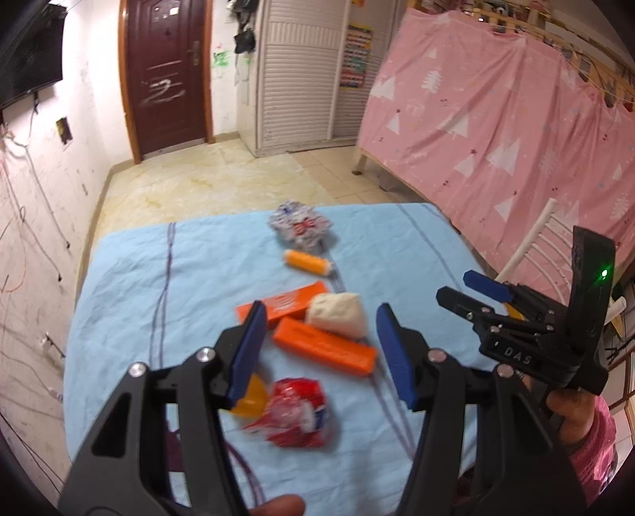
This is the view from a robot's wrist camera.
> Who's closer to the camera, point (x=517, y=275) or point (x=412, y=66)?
Point (x=517, y=275).
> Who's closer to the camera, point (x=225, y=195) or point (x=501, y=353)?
Point (x=501, y=353).
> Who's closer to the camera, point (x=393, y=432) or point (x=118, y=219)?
Point (x=393, y=432).
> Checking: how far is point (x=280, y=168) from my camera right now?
1.94 metres.
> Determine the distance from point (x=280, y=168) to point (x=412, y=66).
1.32 metres.
